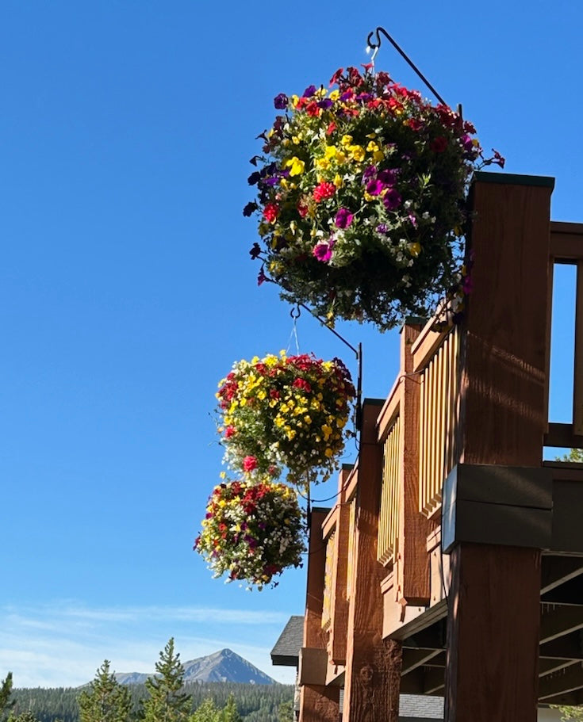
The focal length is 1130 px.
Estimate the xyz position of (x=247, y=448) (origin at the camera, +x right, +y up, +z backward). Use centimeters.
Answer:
(-28, -55, -717)

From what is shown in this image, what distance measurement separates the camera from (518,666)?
3.51 m

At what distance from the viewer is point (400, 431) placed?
5227 millimetres

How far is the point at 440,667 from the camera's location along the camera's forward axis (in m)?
8.42

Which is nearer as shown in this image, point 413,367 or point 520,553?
point 520,553

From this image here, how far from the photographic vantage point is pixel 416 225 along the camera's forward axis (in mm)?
3605

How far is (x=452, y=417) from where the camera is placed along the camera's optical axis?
401cm

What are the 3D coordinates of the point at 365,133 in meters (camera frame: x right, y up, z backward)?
(0.24, 0.75, -3.73)

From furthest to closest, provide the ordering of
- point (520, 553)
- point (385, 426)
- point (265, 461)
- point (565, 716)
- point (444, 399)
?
1. point (565, 716)
2. point (265, 461)
3. point (385, 426)
4. point (444, 399)
5. point (520, 553)

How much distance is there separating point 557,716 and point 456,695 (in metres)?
16.9

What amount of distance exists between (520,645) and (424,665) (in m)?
5.14

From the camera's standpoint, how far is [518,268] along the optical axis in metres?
3.80

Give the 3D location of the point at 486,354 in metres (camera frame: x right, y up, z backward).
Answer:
(0.65, 0.02, -3.76)

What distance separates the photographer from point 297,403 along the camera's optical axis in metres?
6.72

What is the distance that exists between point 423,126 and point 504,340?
76 cm

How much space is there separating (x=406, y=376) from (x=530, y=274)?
1370 mm

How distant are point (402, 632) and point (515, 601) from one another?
78.2 inches

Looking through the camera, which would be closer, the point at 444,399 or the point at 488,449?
the point at 488,449

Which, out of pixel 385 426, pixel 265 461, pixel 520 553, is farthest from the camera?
pixel 265 461

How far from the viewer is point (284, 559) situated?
8.28 meters

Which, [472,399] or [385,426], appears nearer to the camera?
[472,399]

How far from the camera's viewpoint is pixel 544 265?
12.5ft

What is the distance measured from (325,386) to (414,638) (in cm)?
155
